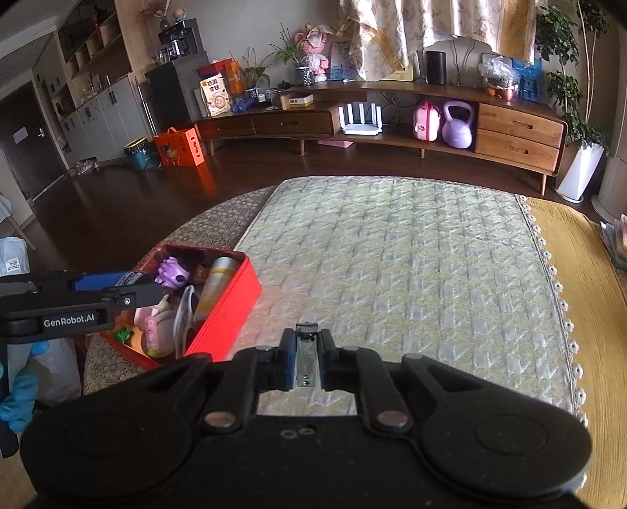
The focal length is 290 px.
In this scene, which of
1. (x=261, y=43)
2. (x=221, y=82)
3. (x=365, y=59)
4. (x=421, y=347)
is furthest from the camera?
(x=221, y=82)

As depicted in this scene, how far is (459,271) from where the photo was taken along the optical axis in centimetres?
37.3

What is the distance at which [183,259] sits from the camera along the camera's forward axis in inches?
16.95

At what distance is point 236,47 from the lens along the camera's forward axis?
172.2 centimetres

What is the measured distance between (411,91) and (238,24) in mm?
1396

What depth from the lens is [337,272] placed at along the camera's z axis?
409 mm

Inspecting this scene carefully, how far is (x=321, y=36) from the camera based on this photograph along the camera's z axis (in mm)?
1397

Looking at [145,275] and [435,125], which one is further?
[435,125]

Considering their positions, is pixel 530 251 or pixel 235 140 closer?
pixel 530 251

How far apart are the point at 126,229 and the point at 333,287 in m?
1.828

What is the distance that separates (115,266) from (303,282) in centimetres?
152.0

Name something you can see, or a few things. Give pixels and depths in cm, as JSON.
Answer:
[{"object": "quilted mat", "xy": [392, 255], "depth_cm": 41.8}, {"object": "orange bag", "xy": [178, 147], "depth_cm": 204.5}, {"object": "long wooden cabinet", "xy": [392, 118], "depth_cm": 165.9}]

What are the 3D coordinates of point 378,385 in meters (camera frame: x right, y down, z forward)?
(0.018, 0.031, 0.071)

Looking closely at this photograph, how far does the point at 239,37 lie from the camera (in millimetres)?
1650

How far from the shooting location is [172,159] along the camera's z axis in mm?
2181

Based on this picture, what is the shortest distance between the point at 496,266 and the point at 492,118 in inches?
49.16

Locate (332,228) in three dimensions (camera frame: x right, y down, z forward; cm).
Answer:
(4.1, -6.5, 48.3)

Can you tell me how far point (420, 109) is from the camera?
1.336 metres
